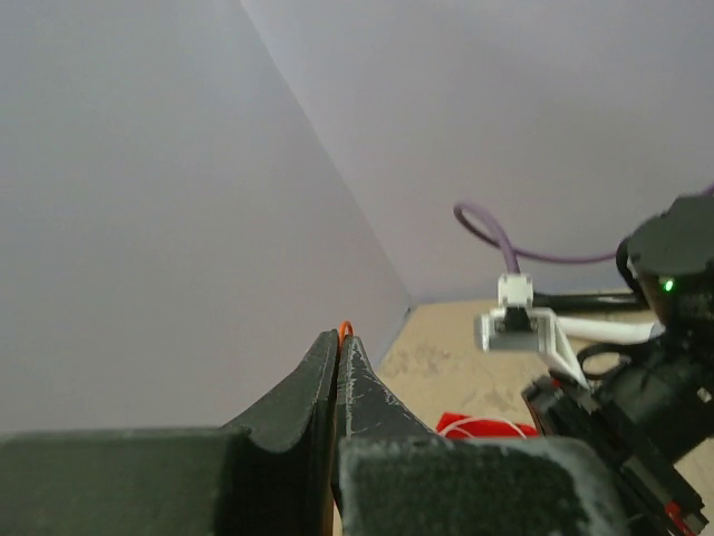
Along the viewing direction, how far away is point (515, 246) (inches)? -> About 36.0 in.
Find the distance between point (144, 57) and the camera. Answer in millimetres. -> About 747 mm.
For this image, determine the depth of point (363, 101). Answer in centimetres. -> About 90.5 cm.
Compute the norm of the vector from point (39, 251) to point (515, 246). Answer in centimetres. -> About 83.6 cm.
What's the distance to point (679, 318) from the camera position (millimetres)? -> About 231 mm.
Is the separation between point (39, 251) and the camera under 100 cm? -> Yes.
